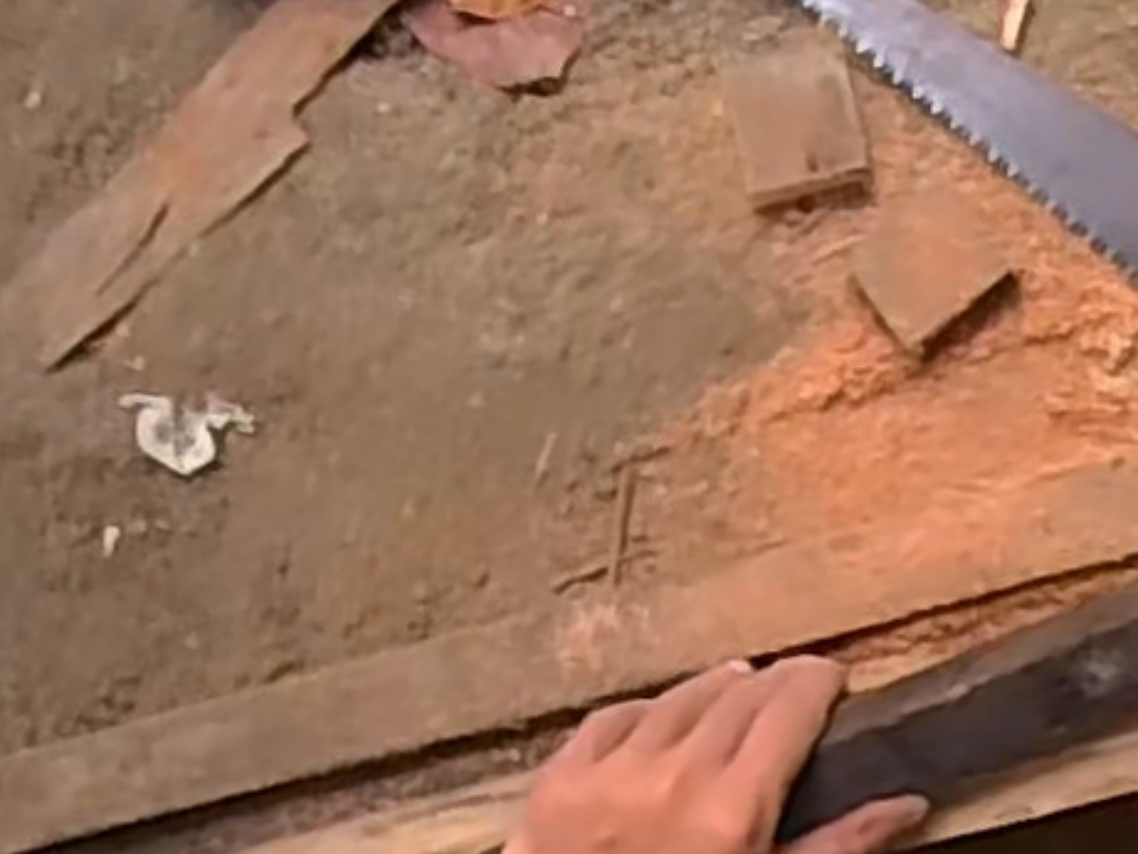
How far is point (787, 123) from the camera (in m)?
0.675
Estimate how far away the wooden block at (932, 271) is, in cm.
66.4
